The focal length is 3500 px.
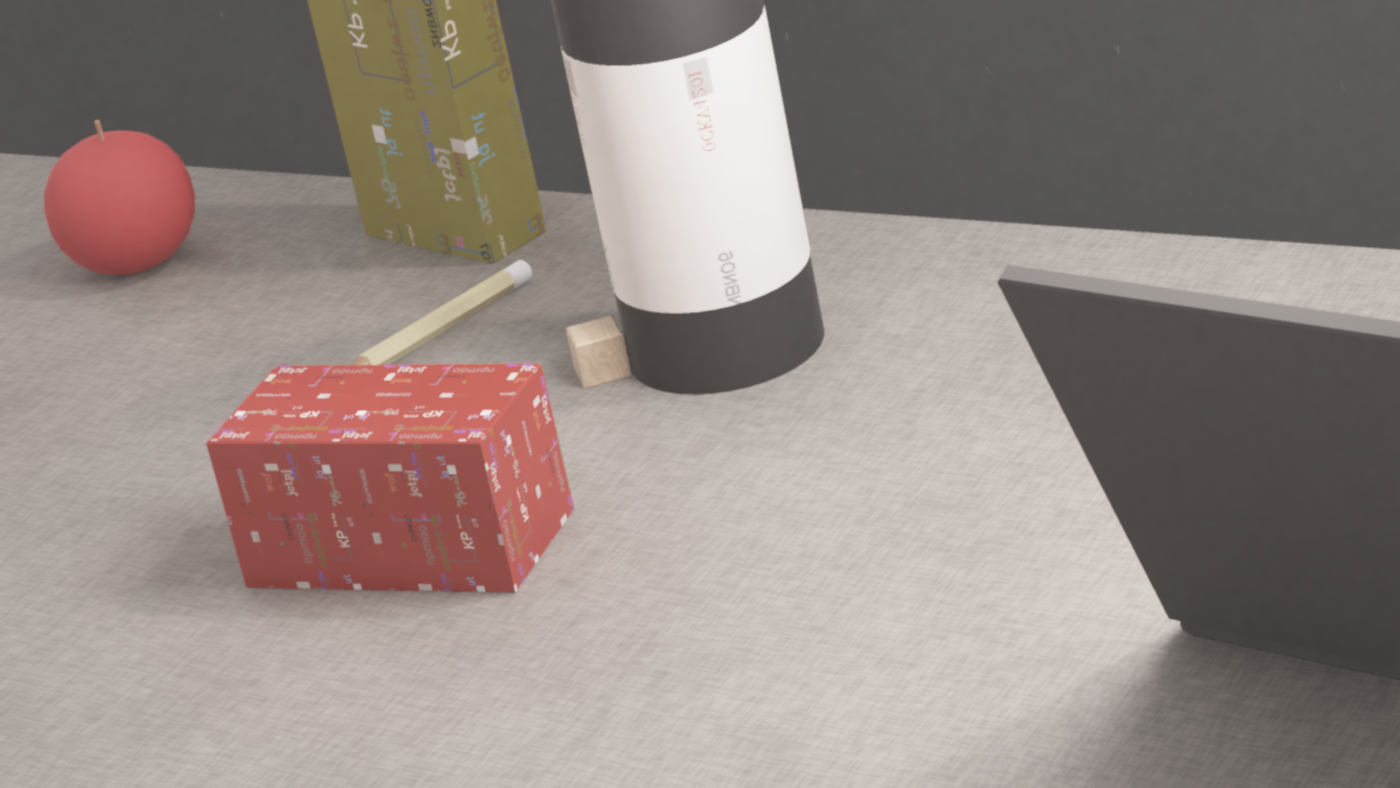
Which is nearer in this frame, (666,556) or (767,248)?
(666,556)

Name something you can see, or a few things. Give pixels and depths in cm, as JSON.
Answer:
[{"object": "pencil", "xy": [447, 315], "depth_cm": 162.4}, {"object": "box", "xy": [393, 477], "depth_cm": 138.4}]

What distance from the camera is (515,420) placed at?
139.2cm

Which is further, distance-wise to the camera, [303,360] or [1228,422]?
[303,360]

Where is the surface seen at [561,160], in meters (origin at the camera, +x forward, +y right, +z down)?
(1.999, -0.079, -0.133)

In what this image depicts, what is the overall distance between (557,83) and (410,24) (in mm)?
334

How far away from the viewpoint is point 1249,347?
1105 millimetres

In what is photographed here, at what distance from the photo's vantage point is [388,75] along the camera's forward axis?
65.90 inches

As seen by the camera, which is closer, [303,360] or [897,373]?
[897,373]

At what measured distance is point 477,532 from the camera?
4.540ft

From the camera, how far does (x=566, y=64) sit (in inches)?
58.41

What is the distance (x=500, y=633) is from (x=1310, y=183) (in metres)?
0.581

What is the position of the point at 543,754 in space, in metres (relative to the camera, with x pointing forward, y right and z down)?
(1.281, -0.057, 0.132)

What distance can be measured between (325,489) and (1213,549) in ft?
1.232

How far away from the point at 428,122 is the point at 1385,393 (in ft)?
2.257

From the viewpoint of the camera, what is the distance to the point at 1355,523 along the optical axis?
115.5cm

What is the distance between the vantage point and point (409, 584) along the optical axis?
1.408 m

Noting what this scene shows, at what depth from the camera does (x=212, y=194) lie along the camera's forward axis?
6.019 ft
